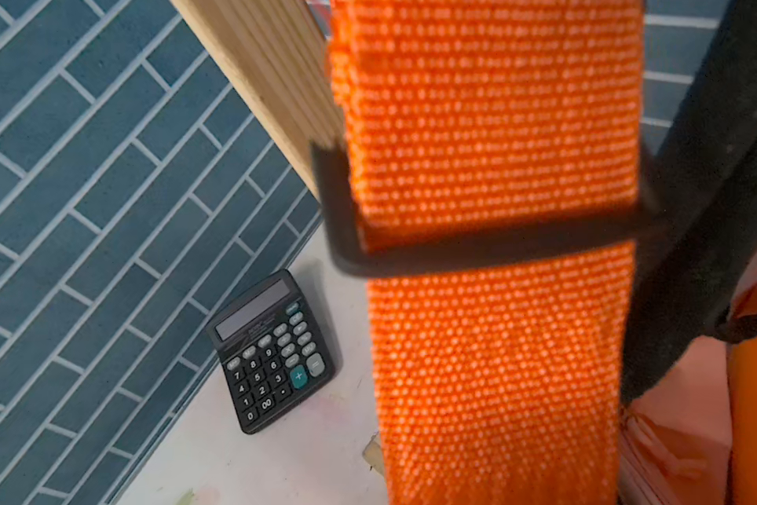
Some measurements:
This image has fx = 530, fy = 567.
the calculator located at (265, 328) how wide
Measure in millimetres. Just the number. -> 118
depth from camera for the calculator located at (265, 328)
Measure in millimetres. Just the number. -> 593
